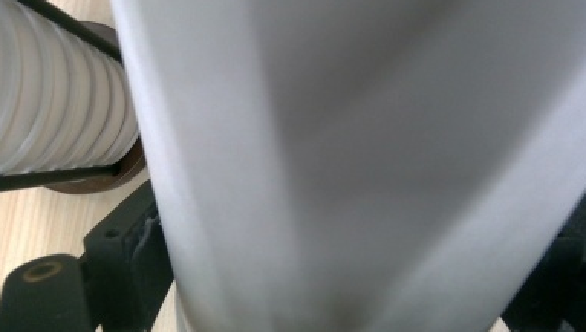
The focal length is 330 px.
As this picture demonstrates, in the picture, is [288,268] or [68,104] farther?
[68,104]

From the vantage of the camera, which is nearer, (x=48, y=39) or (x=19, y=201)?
(x=48, y=39)

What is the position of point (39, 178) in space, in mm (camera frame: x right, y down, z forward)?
(-113, 5, 143)

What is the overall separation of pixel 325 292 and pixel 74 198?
0.692ft

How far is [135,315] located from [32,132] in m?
0.102

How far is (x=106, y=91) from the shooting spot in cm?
16.2

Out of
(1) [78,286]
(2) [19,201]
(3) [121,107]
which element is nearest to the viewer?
(1) [78,286]

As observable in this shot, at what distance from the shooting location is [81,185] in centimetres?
19.8

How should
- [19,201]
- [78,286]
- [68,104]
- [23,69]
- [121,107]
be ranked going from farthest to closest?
[19,201] → [121,107] → [68,104] → [23,69] → [78,286]

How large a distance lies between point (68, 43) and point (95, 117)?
0.034 metres

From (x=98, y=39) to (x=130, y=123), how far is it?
46 millimetres

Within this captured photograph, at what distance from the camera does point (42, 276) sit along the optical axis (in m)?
0.058

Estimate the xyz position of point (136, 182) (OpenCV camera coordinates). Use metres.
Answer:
(-0.100, 0.011, 0.208)

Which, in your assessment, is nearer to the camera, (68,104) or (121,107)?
(68,104)

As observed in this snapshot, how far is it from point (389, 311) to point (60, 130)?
14.8 cm

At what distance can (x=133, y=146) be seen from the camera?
196 millimetres

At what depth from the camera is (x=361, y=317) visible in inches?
2.53

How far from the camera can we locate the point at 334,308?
2.49 inches

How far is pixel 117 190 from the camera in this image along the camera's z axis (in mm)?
210

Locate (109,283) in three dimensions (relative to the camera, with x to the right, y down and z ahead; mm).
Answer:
(-36, 23, 64)

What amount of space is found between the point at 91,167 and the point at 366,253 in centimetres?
17.1

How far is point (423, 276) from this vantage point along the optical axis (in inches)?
2.42

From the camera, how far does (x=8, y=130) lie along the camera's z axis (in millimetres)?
117
